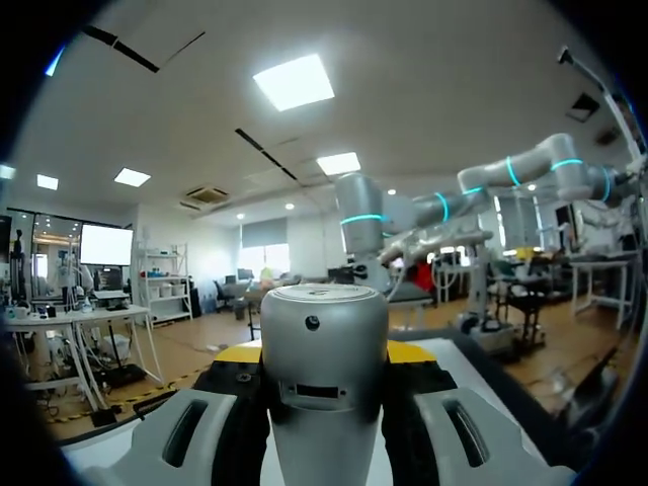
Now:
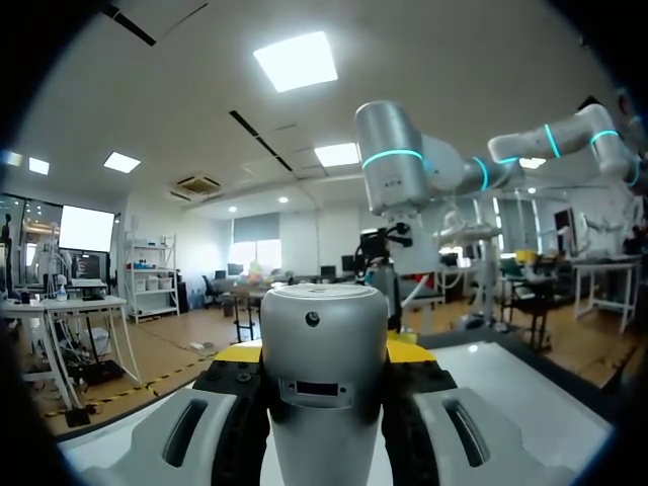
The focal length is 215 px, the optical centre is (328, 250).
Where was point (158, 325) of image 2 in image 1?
[173, 330]
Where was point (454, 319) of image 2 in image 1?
[452, 317]
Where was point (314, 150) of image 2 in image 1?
[316, 160]
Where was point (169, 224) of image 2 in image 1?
[179, 232]
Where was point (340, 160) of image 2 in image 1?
[342, 168]
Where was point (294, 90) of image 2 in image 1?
[294, 108]
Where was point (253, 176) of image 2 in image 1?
[260, 186]
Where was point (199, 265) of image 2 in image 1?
[210, 271]
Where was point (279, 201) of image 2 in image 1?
[286, 208]
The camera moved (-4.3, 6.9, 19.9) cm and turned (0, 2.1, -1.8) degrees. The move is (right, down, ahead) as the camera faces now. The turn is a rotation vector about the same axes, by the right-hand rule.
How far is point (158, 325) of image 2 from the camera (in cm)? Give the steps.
Same point in image 1: (173, 330)
Lens distortion: too large to triangulate
Depth ≈ 270.5 cm
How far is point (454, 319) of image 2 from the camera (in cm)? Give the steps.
Same point in image 1: (452, 317)
Lens distortion: too large to triangulate
Depth ≈ 281.7 cm
